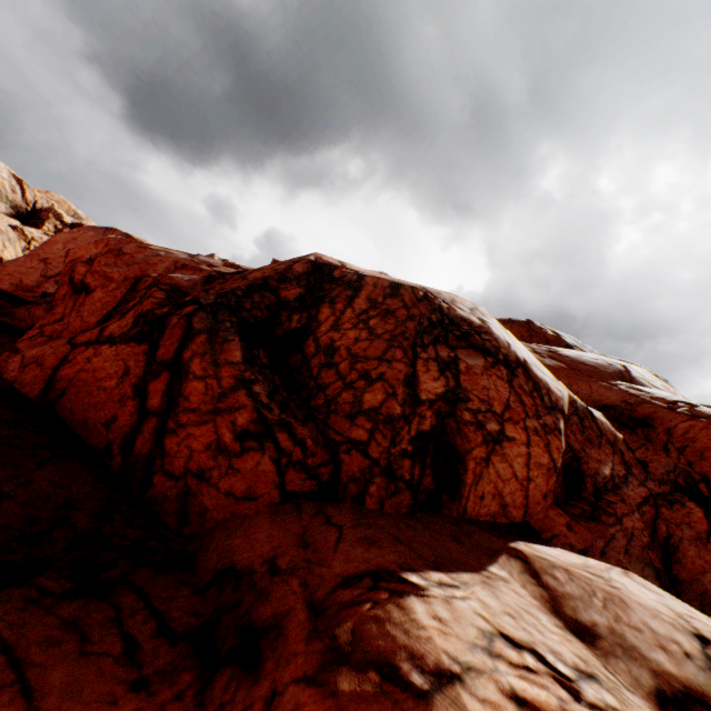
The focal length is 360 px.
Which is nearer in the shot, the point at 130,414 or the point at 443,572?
the point at 443,572

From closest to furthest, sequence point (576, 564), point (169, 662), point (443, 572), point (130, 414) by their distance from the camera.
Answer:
point (169, 662) < point (443, 572) < point (576, 564) < point (130, 414)

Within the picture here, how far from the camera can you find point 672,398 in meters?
15.0

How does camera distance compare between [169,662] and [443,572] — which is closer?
[169,662]

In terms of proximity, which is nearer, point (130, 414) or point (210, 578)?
point (210, 578)

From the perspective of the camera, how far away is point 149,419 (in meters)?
8.38

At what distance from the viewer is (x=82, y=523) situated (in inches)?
249

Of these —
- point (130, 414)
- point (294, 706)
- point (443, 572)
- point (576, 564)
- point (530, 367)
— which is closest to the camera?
point (294, 706)

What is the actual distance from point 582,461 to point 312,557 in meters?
9.23

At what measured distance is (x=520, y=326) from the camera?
23969 millimetres

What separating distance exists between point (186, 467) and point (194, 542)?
1500 mm

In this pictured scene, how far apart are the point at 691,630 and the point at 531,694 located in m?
3.96

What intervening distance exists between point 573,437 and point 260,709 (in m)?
10.8

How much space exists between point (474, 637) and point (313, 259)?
31.3ft

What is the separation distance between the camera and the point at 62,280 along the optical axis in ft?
41.9

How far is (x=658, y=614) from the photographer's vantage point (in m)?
6.05

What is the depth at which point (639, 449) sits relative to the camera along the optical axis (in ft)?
41.7

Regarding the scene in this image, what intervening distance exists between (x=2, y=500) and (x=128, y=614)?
9.56ft

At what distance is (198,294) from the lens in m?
10.2

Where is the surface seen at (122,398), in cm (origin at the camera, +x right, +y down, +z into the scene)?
(-573, 105, 875)

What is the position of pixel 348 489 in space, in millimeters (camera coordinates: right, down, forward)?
(-151, 2799, 7434)

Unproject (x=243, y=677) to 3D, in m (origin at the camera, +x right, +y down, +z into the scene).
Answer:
(-1.50, 4.32, 4.77)

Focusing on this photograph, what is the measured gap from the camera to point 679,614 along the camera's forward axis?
6.30 meters
